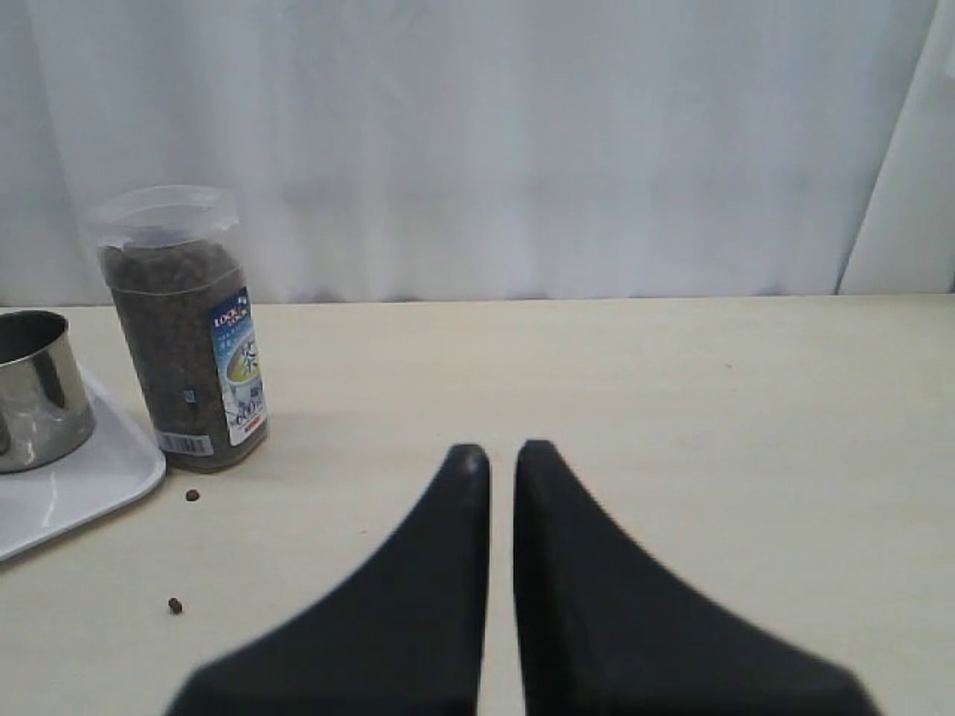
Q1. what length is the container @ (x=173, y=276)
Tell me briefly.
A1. Looks like 182 mm.

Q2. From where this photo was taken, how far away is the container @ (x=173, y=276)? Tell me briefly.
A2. Estimated at 414 mm.

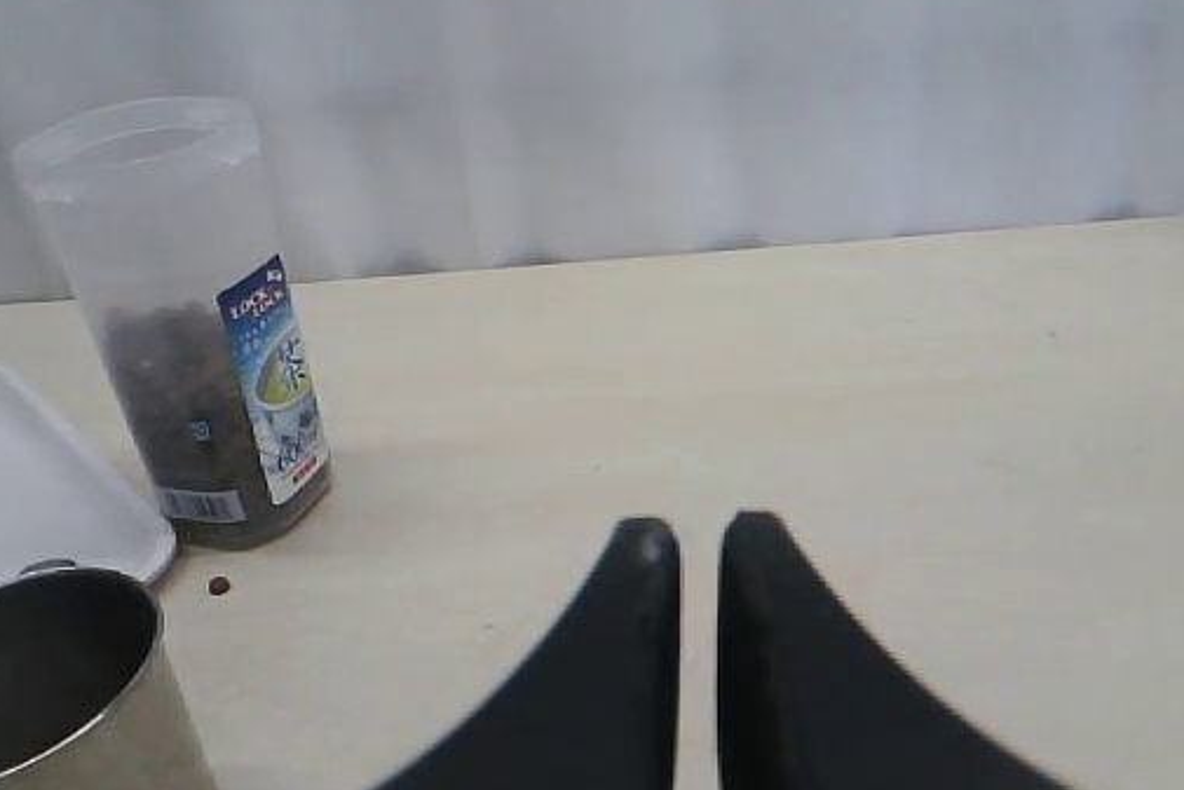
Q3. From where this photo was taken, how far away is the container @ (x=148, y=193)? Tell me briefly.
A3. Estimated at 407 mm.

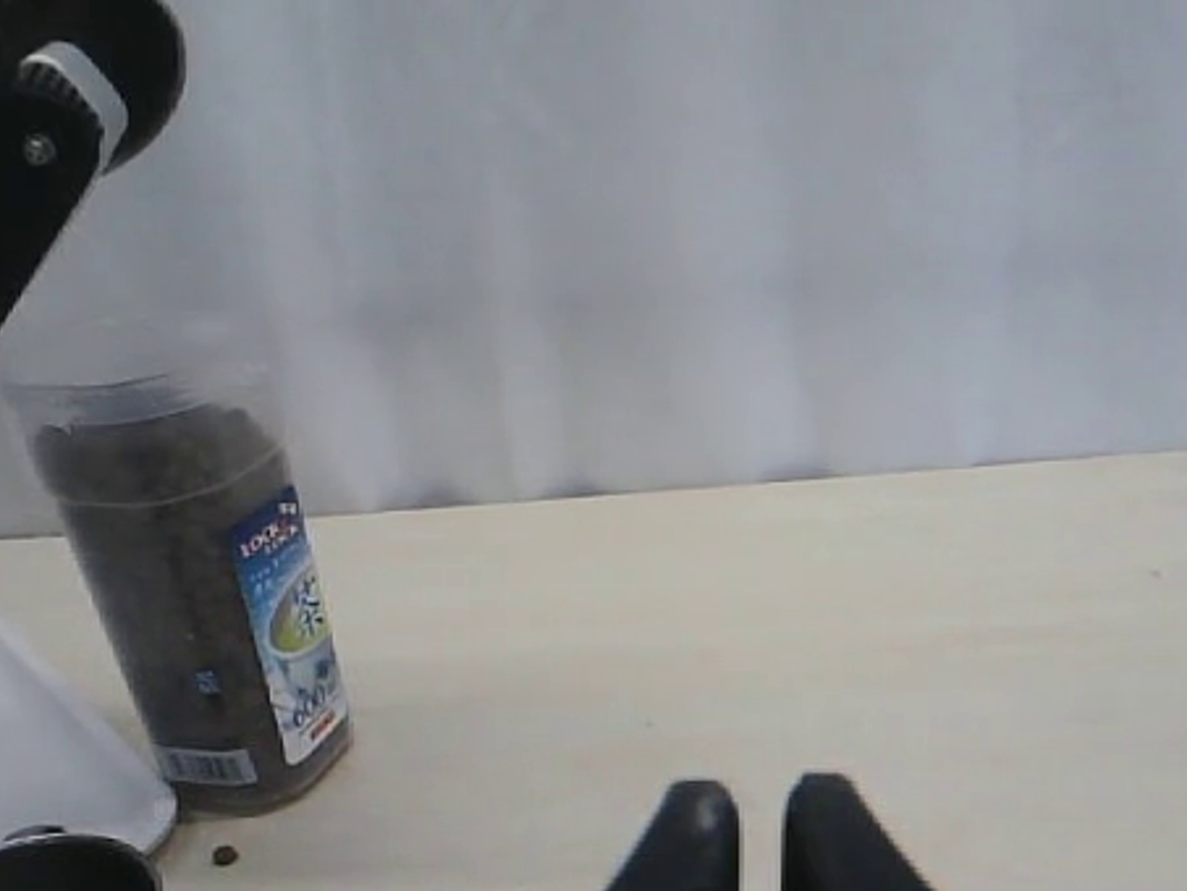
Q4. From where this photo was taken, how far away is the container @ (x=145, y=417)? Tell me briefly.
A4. Estimated at 404 mm.

